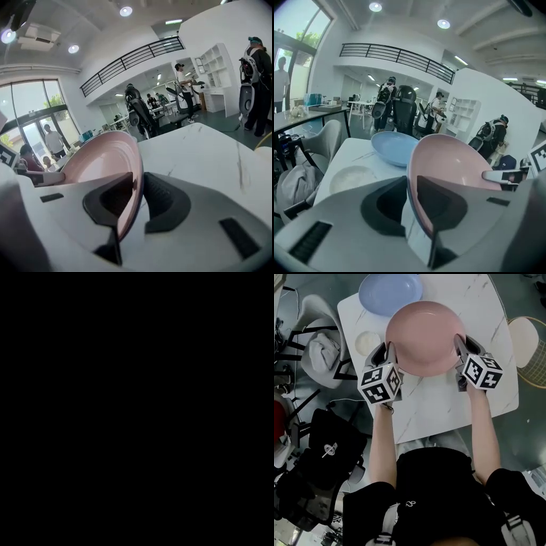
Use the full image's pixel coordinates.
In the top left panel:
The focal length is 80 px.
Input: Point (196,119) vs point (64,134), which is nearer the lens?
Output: point (196,119)
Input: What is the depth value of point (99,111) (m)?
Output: 5.28
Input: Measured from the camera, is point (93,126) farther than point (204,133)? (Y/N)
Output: Y
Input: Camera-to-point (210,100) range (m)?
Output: 1.73
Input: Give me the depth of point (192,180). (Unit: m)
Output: 0.15
